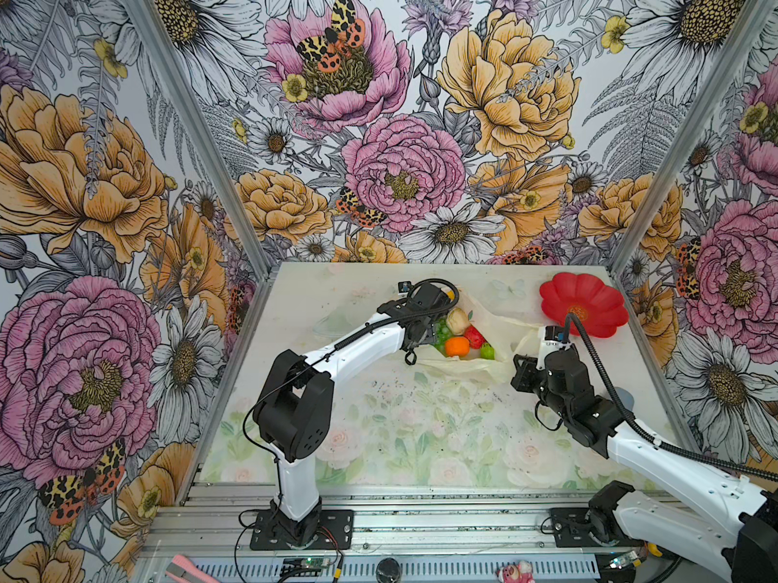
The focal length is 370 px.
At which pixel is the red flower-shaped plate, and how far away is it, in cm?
(598, 307), 113.7 cm
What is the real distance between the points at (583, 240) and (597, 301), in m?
0.209
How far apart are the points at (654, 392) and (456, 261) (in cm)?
69.0
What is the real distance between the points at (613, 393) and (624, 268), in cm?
84.0
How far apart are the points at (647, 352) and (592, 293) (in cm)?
23.1
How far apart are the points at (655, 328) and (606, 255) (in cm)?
29.9
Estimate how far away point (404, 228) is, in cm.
115.7
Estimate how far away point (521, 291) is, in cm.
118.3
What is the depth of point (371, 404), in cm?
93.6
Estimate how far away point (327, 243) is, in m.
1.208
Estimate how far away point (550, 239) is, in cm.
119.6
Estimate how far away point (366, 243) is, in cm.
121.0
